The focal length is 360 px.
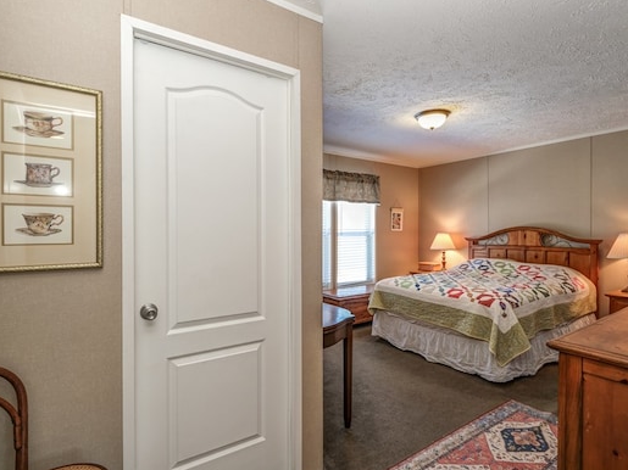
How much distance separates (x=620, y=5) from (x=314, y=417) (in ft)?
8.64

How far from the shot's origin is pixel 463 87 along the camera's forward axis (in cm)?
288

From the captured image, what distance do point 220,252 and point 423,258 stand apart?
16.5 feet

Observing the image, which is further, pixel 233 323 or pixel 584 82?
pixel 584 82

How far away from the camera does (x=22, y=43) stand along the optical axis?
1196 mm

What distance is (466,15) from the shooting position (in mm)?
1905

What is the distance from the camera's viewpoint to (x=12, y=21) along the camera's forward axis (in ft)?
3.88

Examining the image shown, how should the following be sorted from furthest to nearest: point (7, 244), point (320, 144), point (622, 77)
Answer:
1. point (622, 77)
2. point (320, 144)
3. point (7, 244)

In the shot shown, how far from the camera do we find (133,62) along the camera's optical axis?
1.42m

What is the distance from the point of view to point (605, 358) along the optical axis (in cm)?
123

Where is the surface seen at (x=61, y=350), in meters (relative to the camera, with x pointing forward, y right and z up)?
(1.29, -0.90, -0.41)

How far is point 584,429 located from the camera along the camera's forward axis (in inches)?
51.9

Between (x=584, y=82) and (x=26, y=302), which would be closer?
(x=26, y=302)

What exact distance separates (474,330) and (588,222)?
8.03 ft

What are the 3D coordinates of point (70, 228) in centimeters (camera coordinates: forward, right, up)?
(129, -87, 2)

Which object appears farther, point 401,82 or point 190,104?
point 401,82

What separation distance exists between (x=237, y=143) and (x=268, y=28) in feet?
1.92

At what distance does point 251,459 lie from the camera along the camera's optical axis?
174cm

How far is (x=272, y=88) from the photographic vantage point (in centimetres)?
178

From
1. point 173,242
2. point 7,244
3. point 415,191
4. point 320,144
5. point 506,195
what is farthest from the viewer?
point 415,191

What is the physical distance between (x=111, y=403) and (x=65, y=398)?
0.16 meters

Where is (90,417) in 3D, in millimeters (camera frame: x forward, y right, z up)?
(1339, -829, -677)

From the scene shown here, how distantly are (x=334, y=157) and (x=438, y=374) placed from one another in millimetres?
3148
